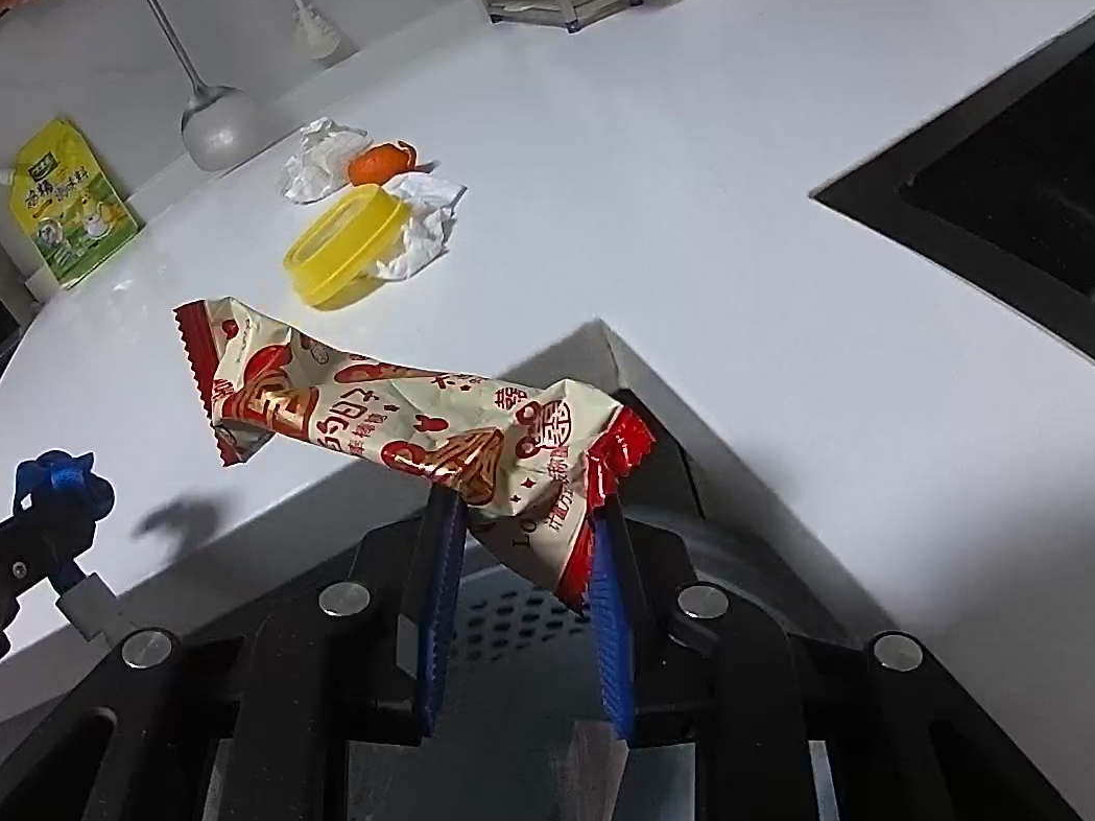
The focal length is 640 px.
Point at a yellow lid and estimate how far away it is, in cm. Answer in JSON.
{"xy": [357, 229], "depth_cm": 28.6}
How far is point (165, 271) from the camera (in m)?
0.478
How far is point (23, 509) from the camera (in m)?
0.165
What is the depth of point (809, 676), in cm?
6.7
